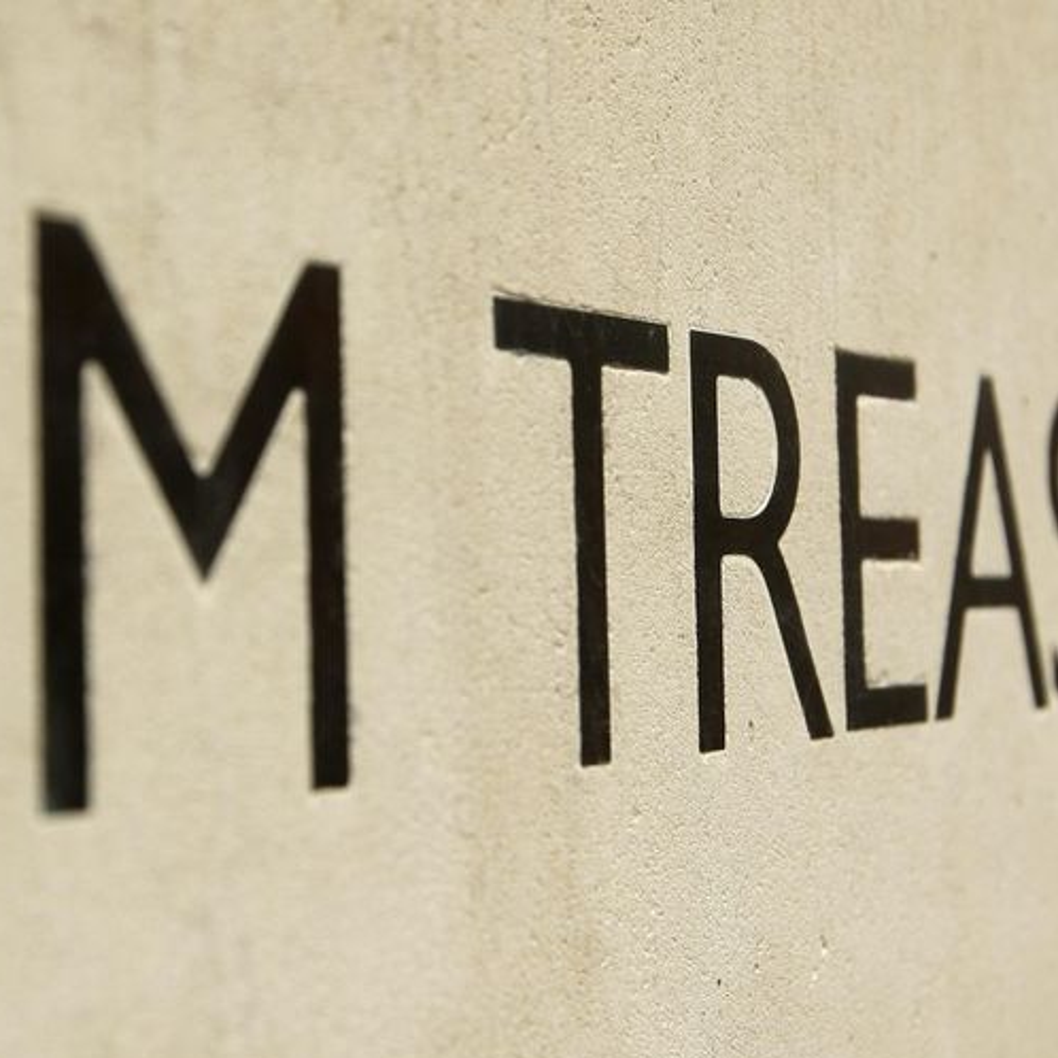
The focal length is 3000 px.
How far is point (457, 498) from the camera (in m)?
0.69
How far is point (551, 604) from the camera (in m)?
0.71
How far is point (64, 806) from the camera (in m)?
0.60
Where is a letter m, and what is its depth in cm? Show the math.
Position in the image: (179, 483)
Endpoints: (73, 224), (315, 785)
Span in pixels = √((315 − 73)² + (785 − 224)²) = 611 px
Physical span ≈ 12.7 cm
Distance from the camera = focal length × physical span / span in pixels = 3000 × 12.7 / 611 = 62.4 cm
